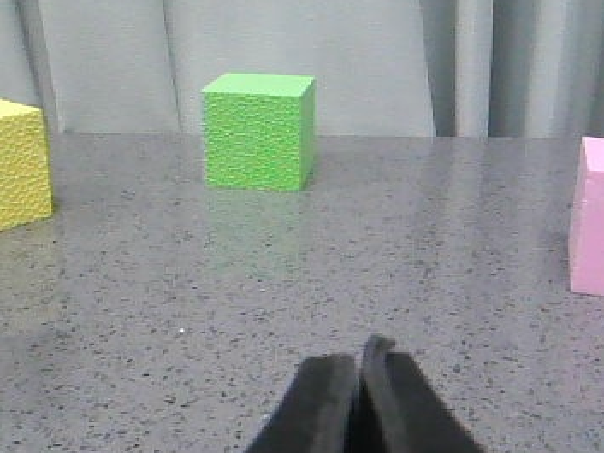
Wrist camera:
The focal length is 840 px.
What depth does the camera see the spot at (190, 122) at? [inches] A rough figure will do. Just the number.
26
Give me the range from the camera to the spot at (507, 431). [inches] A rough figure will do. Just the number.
11
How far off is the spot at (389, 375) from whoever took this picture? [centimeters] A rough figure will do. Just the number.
11
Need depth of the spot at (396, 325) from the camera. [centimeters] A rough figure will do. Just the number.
35
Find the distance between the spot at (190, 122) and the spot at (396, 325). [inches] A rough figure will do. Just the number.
14
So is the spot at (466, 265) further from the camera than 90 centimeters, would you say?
nope
